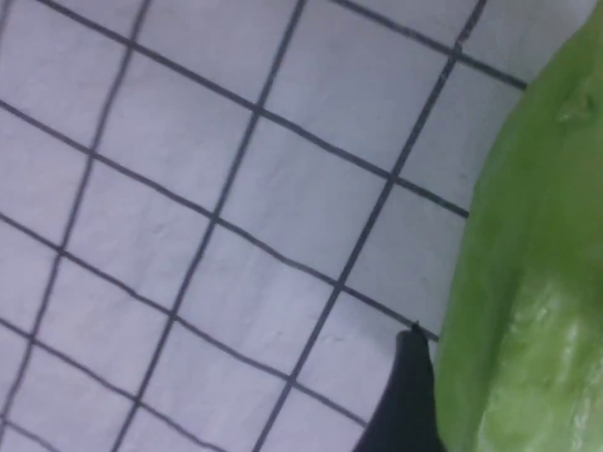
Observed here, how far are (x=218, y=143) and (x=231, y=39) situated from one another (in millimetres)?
36

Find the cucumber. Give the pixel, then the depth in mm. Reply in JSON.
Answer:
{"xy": [568, 251], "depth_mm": 124}

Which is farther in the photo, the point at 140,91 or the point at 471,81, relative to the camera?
the point at 140,91

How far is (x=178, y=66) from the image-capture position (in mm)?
206

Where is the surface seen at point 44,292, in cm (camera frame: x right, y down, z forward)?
(-10.7, 2.8, 24.5)

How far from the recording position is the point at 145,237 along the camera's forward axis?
22.4 centimetres

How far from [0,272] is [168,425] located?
0.314 ft

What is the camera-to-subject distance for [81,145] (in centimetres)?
22.5

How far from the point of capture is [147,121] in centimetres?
21.4

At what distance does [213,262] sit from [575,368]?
132 mm

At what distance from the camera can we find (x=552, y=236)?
0.407 feet

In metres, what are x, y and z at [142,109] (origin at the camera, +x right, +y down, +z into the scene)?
(-0.058, -0.043, 0.214)

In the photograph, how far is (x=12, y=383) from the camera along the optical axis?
0.850 feet

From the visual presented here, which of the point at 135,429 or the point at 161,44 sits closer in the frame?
the point at 161,44

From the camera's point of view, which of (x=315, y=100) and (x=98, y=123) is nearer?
(x=315, y=100)

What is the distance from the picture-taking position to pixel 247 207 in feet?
0.682

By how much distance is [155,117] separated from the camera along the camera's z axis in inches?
8.37

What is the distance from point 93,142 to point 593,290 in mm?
181
